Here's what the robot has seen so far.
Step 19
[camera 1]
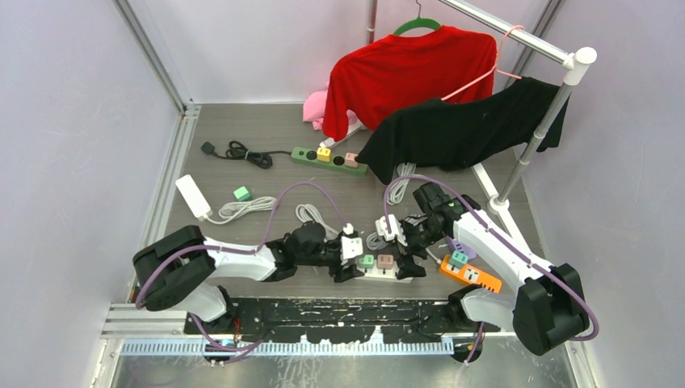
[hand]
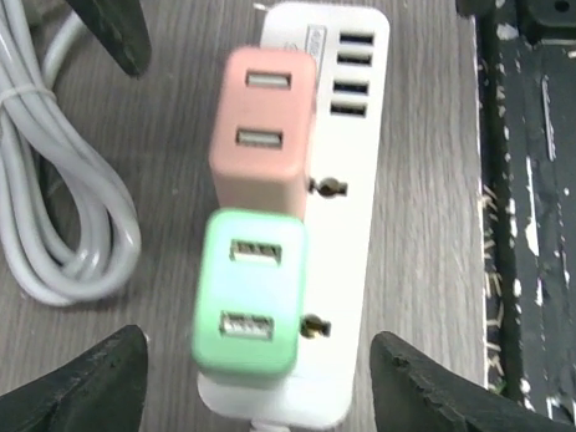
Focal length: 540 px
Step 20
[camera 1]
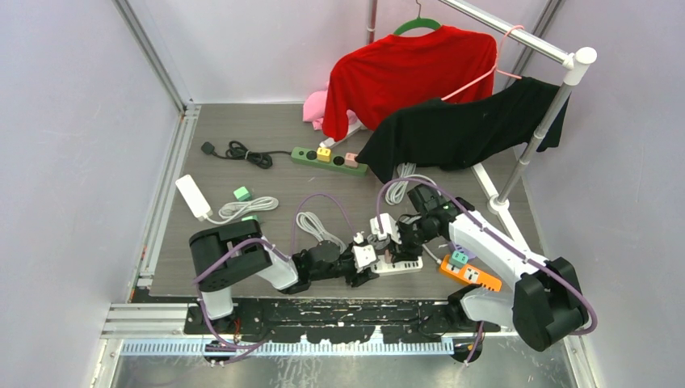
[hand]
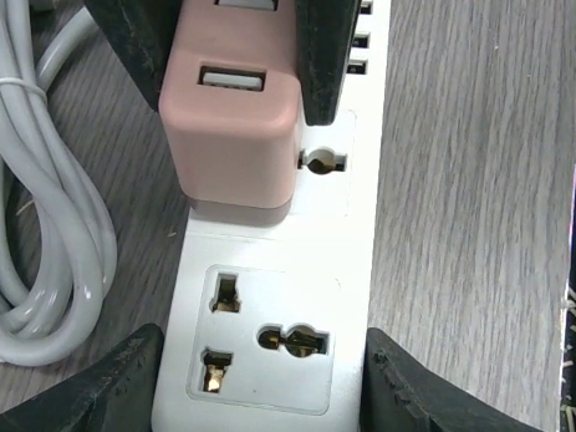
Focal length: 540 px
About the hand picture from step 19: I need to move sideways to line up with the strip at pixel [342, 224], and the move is 0.03 metres to the right.
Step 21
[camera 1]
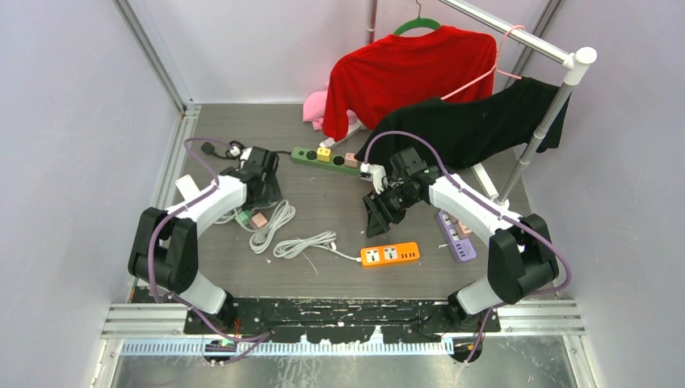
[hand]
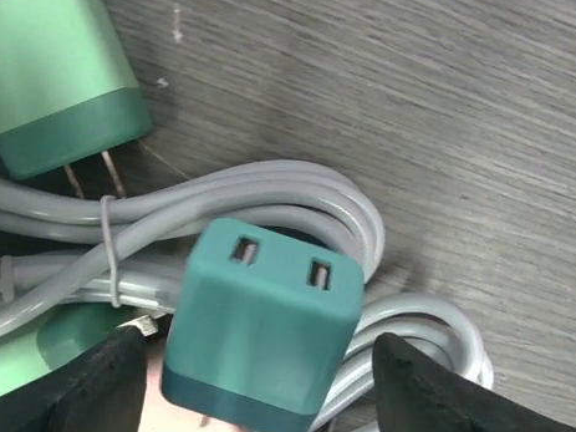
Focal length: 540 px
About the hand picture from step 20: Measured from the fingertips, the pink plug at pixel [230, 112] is 0.07 metres away.
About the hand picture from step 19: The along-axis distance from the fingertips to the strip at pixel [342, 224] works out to 0.05 metres.
